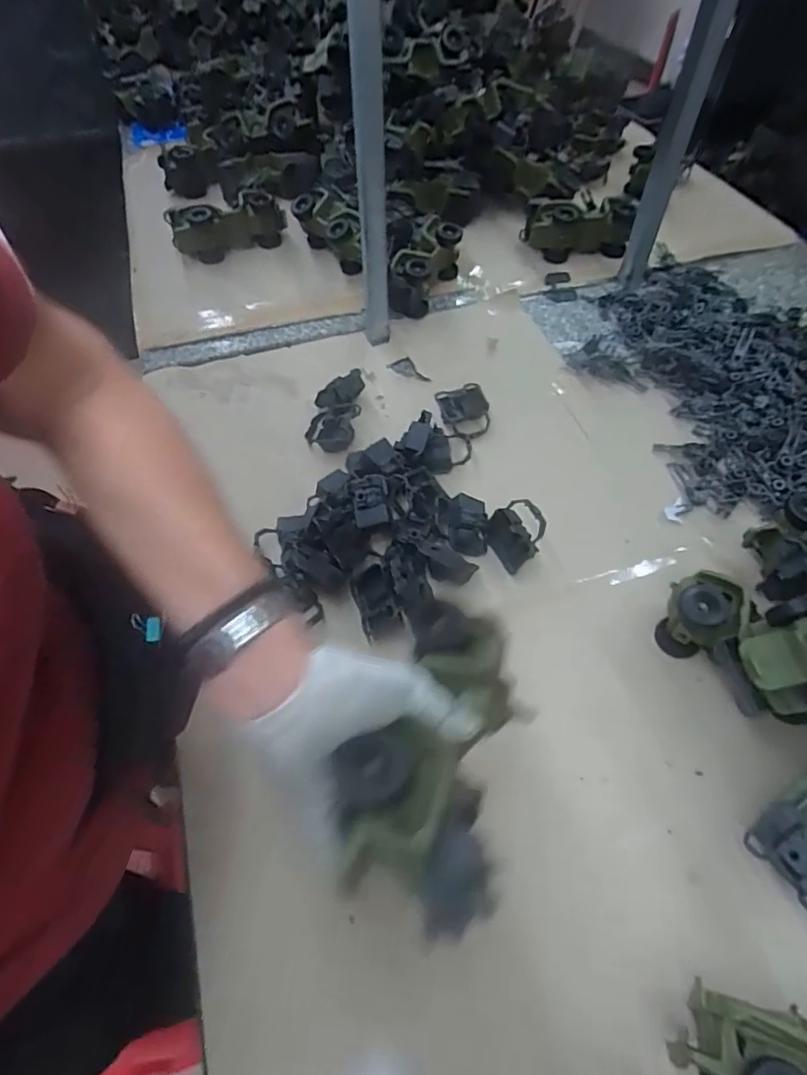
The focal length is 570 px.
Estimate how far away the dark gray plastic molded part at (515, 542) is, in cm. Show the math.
Opposite edges: (494, 554), (540, 509)
Actual span ≈ 7.2 cm
Apparent span = √((540 − 494)² + (554 − 509)²) = 64 px
Distance from the camera = focal length × actual span ÷ apparent span = 570 × 7.2 ÷ 64 = 64.1 cm
